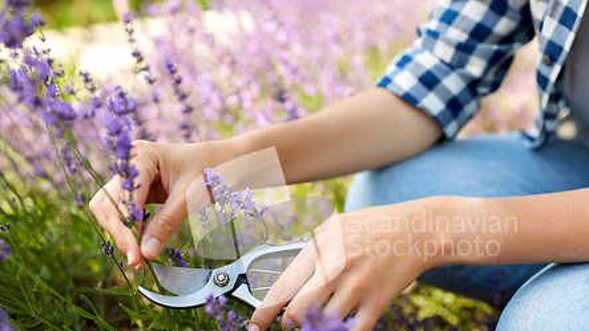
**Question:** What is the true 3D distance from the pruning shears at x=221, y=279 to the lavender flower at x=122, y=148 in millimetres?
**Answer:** Around 155 mm.

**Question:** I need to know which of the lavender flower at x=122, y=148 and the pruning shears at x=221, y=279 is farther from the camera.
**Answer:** The pruning shears is farther.

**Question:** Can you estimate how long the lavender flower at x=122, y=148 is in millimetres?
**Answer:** My estimate is 93 mm.

